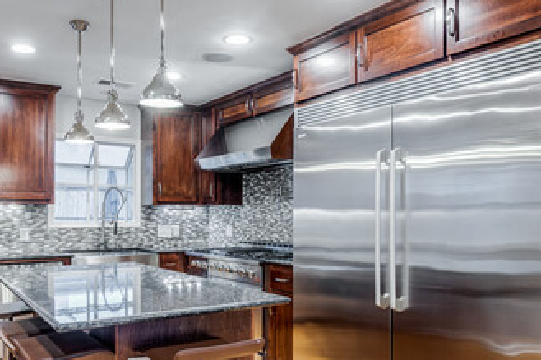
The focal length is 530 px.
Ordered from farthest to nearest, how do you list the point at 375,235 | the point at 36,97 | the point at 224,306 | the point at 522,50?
the point at 36,97, the point at 375,235, the point at 522,50, the point at 224,306

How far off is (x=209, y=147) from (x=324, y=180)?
2168 millimetres

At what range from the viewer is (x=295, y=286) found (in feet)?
11.5

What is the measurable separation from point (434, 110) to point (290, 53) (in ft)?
4.50

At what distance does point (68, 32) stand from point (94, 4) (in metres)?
0.52

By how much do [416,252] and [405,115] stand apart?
0.71 meters

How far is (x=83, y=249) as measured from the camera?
5010 millimetres

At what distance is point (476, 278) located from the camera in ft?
8.09

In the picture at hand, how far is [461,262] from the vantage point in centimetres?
253

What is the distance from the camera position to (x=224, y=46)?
3683mm

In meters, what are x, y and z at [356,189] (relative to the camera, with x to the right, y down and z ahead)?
(0.48, 0.06, 3.10)

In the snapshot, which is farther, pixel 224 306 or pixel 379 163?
pixel 379 163

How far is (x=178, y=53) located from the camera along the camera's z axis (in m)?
3.79

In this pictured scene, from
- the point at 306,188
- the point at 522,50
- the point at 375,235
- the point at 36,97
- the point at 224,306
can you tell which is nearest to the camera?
the point at 224,306

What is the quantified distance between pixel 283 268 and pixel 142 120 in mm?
2520

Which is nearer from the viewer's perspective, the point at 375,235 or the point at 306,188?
the point at 375,235

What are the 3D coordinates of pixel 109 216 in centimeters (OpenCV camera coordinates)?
(-166, 37, 528)

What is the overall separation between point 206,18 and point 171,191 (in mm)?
2441

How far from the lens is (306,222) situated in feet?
11.3

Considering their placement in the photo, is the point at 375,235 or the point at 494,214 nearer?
the point at 494,214

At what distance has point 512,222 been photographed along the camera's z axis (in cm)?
234

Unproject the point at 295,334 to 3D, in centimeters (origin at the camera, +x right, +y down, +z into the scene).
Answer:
(16, 105, 352)

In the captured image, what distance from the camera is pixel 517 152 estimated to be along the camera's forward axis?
2349mm
